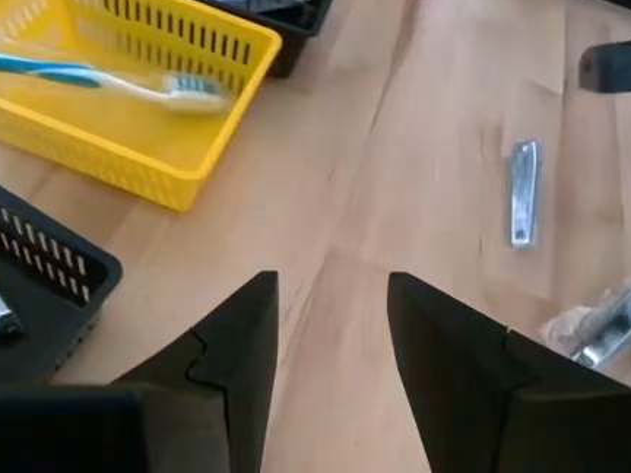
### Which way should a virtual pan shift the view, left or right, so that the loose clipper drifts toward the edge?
left

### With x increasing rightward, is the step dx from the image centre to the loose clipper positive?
yes

